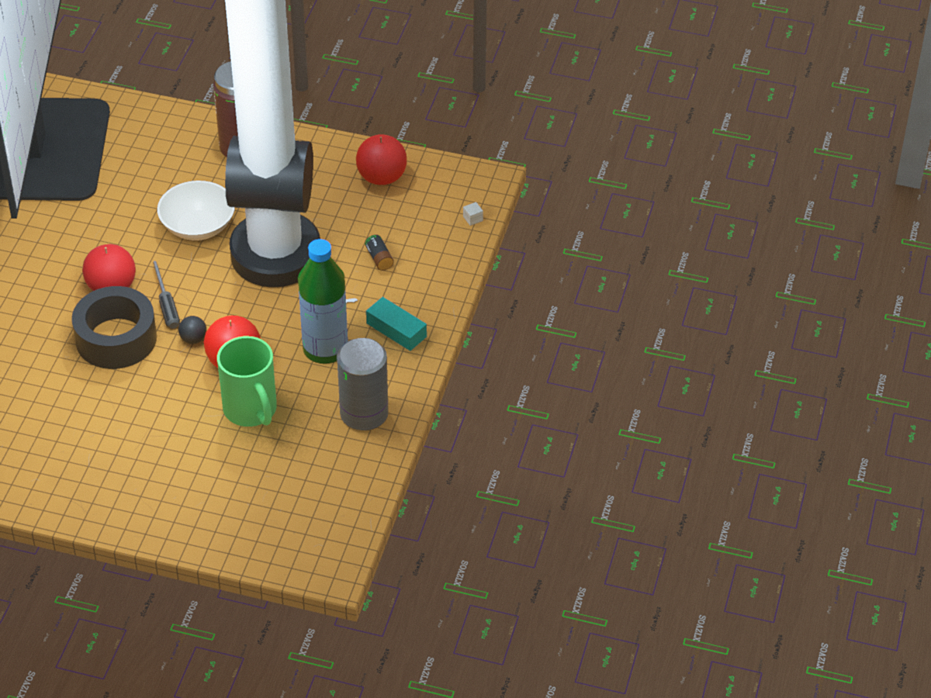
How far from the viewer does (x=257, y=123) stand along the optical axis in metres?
3.15

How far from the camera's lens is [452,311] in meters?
3.33

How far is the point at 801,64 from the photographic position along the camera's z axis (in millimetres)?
5088

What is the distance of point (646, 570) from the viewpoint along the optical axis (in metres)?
4.17

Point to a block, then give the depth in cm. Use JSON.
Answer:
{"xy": [396, 323], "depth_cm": 327.3}

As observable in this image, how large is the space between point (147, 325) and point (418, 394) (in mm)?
387

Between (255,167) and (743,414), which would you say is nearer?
(255,167)

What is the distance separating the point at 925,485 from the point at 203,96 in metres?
1.76

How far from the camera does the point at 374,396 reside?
3126 millimetres

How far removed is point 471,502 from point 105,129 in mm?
1089

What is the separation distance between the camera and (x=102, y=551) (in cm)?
304.3

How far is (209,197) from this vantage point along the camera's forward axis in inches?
135.92

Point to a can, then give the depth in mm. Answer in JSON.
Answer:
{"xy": [362, 384], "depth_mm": 3101}

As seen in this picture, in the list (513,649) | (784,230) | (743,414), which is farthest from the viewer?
(784,230)

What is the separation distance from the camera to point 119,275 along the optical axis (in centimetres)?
329.9

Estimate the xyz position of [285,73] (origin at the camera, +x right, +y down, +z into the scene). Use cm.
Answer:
(-23.8, -36.6, 311.3)

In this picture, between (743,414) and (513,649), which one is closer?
(513,649)

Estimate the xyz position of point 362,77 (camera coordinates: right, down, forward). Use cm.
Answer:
(-22.1, -58.4, 505.1)

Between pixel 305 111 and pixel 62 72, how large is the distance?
0.54 m
